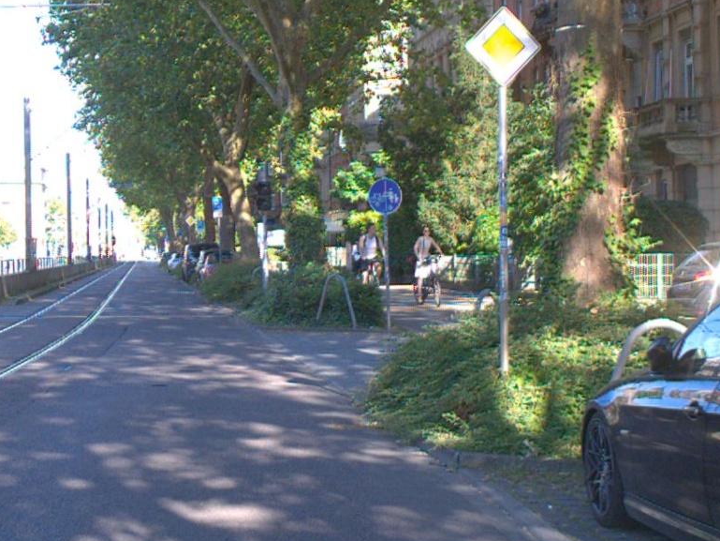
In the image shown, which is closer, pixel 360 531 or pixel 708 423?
pixel 708 423

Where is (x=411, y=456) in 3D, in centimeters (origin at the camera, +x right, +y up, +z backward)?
(39, -136, -1183)

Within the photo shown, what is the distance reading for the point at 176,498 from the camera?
9.69m

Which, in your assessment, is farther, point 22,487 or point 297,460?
point 297,460

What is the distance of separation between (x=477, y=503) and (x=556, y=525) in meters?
0.96

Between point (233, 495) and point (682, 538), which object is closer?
point (682, 538)

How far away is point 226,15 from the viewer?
4000 centimetres

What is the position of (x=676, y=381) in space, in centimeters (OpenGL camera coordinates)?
(153, -51, -757)

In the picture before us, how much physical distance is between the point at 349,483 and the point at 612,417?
254cm

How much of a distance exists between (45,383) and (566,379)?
8667mm

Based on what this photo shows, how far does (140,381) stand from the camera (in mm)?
18490

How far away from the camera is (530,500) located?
9709mm

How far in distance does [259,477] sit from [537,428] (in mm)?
2040

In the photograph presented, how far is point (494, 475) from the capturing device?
1056 centimetres

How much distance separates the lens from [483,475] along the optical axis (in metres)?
10.6

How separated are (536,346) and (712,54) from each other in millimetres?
31856

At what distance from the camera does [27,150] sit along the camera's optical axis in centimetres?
5677

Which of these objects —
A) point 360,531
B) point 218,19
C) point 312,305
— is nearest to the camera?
point 360,531

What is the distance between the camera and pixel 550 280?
13.2 meters

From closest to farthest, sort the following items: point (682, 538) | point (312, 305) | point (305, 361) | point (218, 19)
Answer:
point (682, 538)
point (305, 361)
point (312, 305)
point (218, 19)

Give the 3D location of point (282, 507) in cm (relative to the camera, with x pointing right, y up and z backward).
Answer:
(-48, -138, -930)

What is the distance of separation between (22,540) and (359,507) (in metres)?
2.23

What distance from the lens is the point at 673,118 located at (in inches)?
1677
